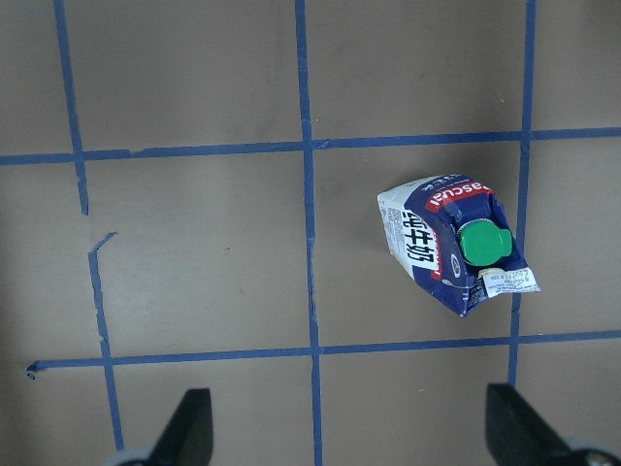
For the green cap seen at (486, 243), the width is 0.035 m.
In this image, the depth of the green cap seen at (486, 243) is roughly 0.313 m.
